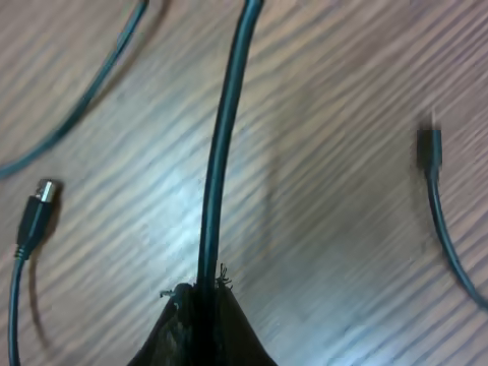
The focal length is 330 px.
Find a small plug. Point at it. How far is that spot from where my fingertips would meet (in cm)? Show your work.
Where the fingertips would meet: at (210, 302), depth ~ 9.5 cm
Small plug: at (39, 208), depth ~ 19.1 cm
Ahead = object depth - fingertip depth = 19.1 - 9.5 = 9.6 cm
Right of the fingertips ~ -10.0 cm
Down from the fingertips ~ -1.9 cm
Distance = sqrt(ahead**2 + right**2 + down**2) = sqrt(9.6**2 + (-10.0)**2 + (-1.9)**2) = 14.0 cm
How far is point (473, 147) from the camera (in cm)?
17.6
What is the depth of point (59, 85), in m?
0.20
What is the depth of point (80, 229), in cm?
19.7
